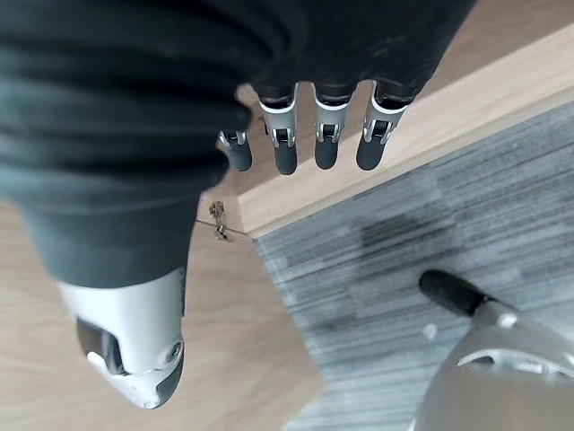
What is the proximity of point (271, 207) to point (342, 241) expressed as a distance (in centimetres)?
19.9

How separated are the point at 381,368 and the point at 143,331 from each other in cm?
65.4

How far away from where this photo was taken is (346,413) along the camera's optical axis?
0.621 meters

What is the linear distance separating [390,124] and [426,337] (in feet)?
1.853

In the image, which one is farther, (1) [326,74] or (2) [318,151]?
(2) [318,151]

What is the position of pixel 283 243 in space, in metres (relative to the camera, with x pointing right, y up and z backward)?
(0.024, -0.040, -0.761)

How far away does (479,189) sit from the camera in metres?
0.574

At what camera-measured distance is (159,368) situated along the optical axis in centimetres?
7.5

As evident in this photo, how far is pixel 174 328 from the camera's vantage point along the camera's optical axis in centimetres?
7.5

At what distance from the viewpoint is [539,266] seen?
509 mm

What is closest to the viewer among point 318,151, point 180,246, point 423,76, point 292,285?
point 180,246

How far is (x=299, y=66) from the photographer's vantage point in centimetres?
7.9

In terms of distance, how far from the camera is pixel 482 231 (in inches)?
22.02

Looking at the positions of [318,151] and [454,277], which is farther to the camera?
[454,277]

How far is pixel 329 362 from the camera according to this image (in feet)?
2.144

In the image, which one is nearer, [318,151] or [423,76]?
[423,76]

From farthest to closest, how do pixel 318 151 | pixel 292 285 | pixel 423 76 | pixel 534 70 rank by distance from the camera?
pixel 292 285
pixel 534 70
pixel 318 151
pixel 423 76

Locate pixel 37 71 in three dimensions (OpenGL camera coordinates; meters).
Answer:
(-0.032, 0.021, -0.038)

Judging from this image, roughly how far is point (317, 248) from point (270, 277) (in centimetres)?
15.7

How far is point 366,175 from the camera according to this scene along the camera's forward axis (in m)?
0.638

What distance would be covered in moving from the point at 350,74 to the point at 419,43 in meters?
0.018

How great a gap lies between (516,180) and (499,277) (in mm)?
189

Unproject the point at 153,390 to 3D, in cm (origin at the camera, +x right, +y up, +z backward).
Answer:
(-3.4, -4.5, -7.9)
